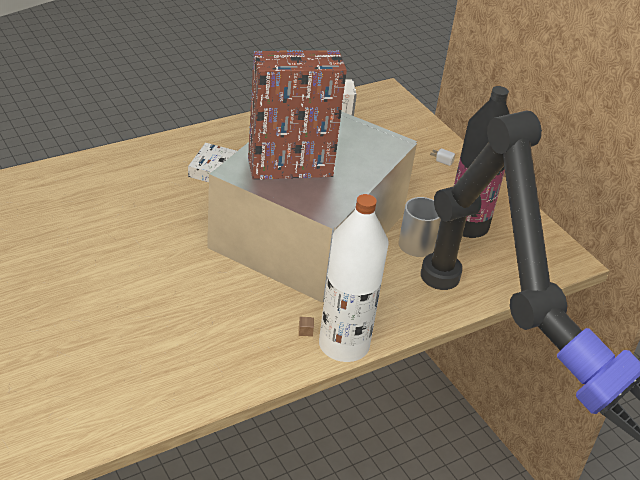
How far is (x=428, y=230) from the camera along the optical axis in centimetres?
182.1

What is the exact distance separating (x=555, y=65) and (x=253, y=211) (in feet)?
2.639

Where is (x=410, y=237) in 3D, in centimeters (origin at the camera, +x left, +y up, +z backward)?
(-17.1, 0.5, -183.9)

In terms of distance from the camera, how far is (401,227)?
1.862 m

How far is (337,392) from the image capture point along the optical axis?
2759mm

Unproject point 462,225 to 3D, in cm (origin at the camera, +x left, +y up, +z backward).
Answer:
(-25.1, 2.6, -172.0)

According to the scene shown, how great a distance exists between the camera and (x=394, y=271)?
5.985 ft

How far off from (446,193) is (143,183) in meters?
0.637

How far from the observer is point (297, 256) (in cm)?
171.1

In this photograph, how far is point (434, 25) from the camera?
450.1cm

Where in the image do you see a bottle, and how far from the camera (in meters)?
[353, 283], 1.523 meters

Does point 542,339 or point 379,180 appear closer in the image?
point 379,180

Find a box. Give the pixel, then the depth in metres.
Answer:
(295, 113), 1.639 metres

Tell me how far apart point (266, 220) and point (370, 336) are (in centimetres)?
27.3

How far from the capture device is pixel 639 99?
191.9 cm

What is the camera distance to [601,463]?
8.702 feet

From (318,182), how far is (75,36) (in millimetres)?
2721

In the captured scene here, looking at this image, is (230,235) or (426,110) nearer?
(230,235)

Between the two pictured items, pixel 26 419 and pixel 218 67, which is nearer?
pixel 26 419
